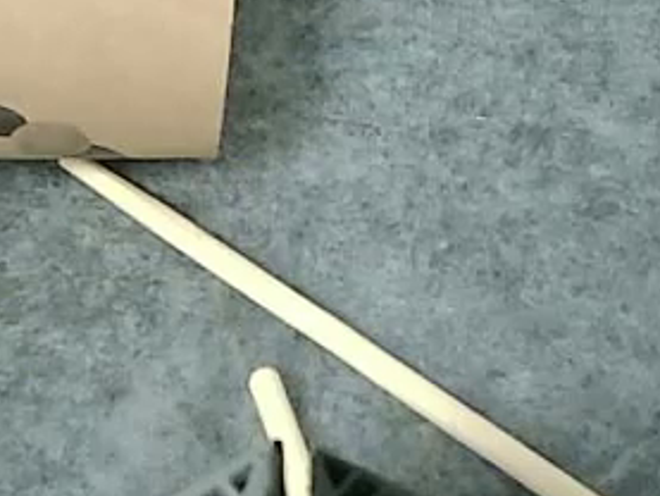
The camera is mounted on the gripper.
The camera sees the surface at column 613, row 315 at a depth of 16.4 centimetres.
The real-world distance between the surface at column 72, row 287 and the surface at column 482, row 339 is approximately 6.2 centimetres.
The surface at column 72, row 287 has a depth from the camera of 16.4 centimetres.
